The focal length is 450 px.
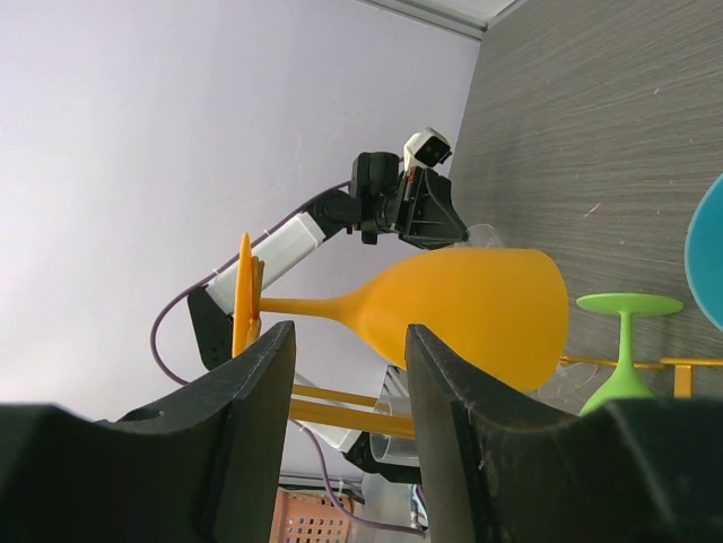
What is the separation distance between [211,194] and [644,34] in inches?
27.79

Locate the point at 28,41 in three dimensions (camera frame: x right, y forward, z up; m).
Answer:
(-0.558, 0.751, 0.402)

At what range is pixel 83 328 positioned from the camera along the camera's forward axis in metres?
0.851

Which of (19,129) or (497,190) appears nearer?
(497,190)

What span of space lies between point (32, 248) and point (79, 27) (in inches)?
15.73

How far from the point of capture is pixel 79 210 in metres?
0.812

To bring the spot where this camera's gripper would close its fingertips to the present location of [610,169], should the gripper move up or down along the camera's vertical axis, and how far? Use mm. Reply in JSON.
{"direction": "up", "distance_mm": 130}

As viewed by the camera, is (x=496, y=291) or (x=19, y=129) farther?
(x=19, y=129)

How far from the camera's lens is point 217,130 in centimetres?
83.4

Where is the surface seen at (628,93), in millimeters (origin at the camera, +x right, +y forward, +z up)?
(283, 455, 190)

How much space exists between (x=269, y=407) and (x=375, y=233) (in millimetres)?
587

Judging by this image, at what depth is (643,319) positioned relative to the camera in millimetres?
388

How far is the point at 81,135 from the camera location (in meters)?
0.791

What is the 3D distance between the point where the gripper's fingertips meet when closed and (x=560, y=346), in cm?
13.4

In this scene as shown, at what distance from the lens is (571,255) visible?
19.43 inches

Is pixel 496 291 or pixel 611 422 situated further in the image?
pixel 496 291

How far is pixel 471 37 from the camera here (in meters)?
0.886

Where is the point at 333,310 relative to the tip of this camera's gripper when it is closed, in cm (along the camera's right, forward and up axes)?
(-0.9, 9.0, 0.0)

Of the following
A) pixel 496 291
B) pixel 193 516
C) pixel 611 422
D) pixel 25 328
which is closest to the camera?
pixel 611 422

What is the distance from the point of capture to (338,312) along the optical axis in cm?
24.0

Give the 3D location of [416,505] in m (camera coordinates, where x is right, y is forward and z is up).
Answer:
(0.100, 0.729, -0.377)

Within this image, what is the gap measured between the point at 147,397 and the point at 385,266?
56.0cm

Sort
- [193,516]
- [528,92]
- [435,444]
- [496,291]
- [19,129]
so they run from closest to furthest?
[193,516]
[435,444]
[496,291]
[528,92]
[19,129]

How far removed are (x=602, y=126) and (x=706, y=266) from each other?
0.367m

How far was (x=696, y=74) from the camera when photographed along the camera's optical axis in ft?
1.262

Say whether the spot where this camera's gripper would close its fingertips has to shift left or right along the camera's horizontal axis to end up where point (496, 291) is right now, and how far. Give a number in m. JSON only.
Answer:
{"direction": "right", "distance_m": 0.074}

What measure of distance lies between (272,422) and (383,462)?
1.932 ft
